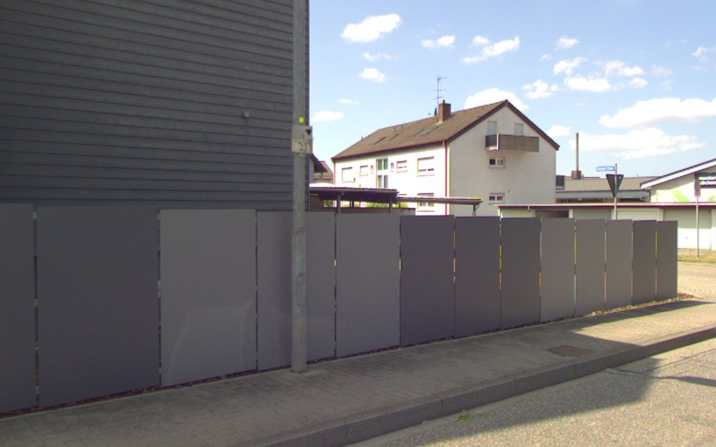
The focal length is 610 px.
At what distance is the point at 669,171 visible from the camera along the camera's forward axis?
156 feet

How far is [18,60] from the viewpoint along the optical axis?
6958mm

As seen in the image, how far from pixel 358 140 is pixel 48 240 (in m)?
61.4

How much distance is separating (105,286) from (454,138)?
1684 inches

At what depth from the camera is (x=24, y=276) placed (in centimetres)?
434

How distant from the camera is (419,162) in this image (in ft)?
163

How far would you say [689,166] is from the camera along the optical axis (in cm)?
4645

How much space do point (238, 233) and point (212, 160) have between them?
3.30 metres

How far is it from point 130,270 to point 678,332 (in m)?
6.84

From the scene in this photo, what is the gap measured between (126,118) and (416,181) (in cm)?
4302

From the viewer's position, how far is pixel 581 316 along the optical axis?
896 centimetres

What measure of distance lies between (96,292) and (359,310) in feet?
8.68

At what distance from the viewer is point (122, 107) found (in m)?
7.69

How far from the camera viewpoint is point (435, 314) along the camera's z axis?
277 inches

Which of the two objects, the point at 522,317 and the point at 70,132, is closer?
the point at 70,132

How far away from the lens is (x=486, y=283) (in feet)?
25.1

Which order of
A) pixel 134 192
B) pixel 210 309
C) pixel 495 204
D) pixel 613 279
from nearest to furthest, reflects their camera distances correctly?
pixel 210 309
pixel 134 192
pixel 613 279
pixel 495 204

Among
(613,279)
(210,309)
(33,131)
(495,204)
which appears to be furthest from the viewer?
(495,204)

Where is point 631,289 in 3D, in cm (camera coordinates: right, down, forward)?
(455, 106, 1005)

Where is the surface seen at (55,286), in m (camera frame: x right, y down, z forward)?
(-2.22, 0.45, 4.52)

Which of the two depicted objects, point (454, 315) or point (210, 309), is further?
point (454, 315)

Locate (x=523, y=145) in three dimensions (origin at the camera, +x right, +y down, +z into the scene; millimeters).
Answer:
(12833, -5812, 47019)

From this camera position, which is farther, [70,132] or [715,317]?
[715,317]
